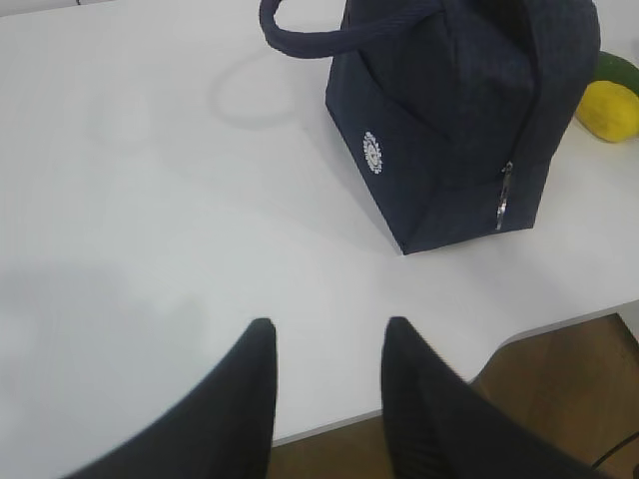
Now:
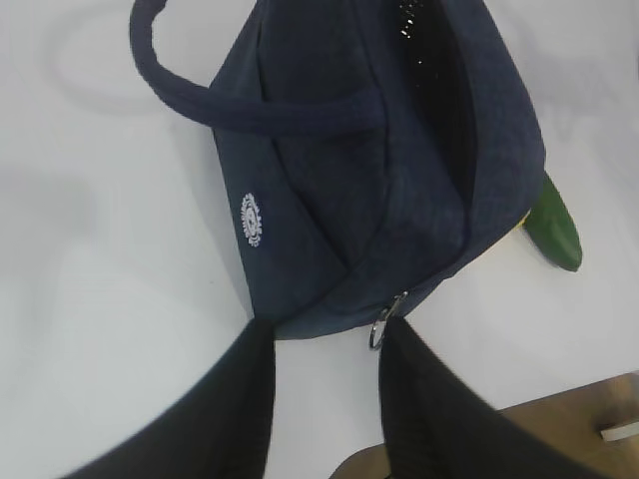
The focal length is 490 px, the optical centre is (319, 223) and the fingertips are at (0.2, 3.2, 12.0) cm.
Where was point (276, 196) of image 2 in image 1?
[384, 116]
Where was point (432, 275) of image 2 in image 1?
[523, 131]
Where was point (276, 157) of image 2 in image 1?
[376, 85]
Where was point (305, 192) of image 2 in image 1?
[404, 100]
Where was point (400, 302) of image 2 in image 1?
[511, 177]
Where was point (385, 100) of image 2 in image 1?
out of view
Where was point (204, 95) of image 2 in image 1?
[309, 38]
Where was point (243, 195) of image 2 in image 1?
[362, 137]
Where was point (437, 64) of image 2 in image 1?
out of view
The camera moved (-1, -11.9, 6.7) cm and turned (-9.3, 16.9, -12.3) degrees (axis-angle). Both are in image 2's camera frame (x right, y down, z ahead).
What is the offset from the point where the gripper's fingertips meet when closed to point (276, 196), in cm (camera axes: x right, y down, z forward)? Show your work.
Match in image 1: (384, 116)
Lens distortion: small
Without the rotation = (384, 116) rotated by (9.3, -16.9, 12.3) degrees = (270, 31)
Shift in y = 31 - 196 = -165 px
Pixels from centre = 31 - 223 = -192 px
Depth = (focal length * move down - pixels from centre * move ahead) / shift = (490 * (-11.9) - (-192) * 6.7) / (-165) = (-5831 - (-1286.4)) / (-165) = -4544.6 / (-165) = 27.5 cm
Right of the camera = (x - centre x) * depth / focal length = (276 - 319) * 27.5 / 490 = -2.4 cm
Down from the camera = (y - centre y) * depth / focal length = (196 - 223) * 27.5 / 490 = -1.5 cm
Offset = (right, down, depth) - fingertips = (-2.4, -1.5, 27.5) - (0.2, 3.2, 12.0) = (-2.6, -4.7, 15.5) cm
Would closing now pinch that exact spot? no
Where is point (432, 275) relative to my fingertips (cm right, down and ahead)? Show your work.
Match in image 1: (523, 131)
Lens distortion: small
Without the rotation = (523, 131) rotated by (9.3, -16.9, 12.3) degrees = (395, 86)
Shift in y = 86 - 275 = -189 px
Pixels from centre = 86 - 223 = -137 px
Depth = (focal length * move down - pixels from centre * move ahead) / shift = (490 * (-11.9) - (-137) * 6.7) / (-189) = (-5831 - (-917.9)) / (-189) = -4913.1 / (-189) = 26.0 cm
Right of the camera = (x - centre x) * depth / focal length = (432 - 319) * 26.0 / 490 = 6.0 cm
Down from the camera = (y - centre y) * depth / focal length = (275 - 223) * 26.0 / 490 = 2.8 cm
Offset = (right, down, depth) - fingertips = (6.0, 2.8, 26.0) - (0.2, 3.2, 12.0) = (5.8, -0.4, 14.0) cm
Would closing now pinch that exact spot? no
